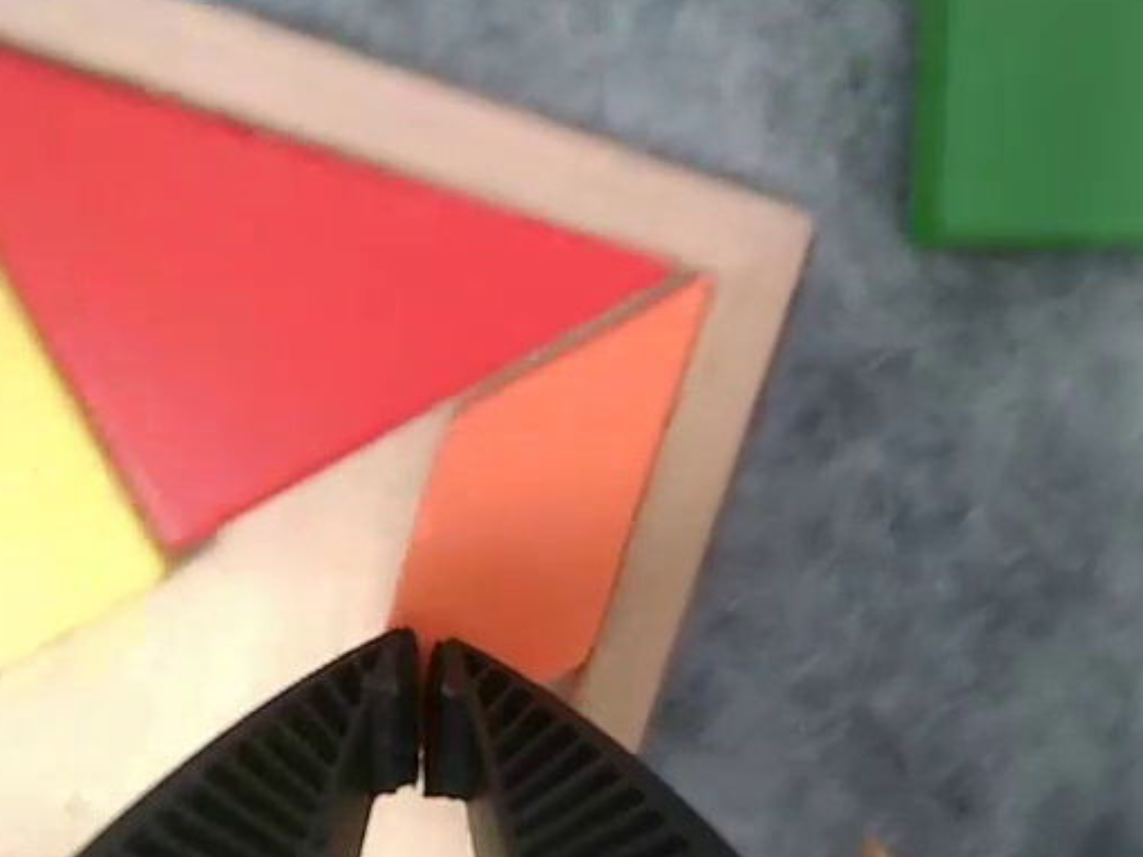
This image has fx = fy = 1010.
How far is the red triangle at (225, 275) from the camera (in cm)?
11.9
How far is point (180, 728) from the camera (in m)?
0.13
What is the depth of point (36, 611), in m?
0.12
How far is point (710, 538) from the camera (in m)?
0.13
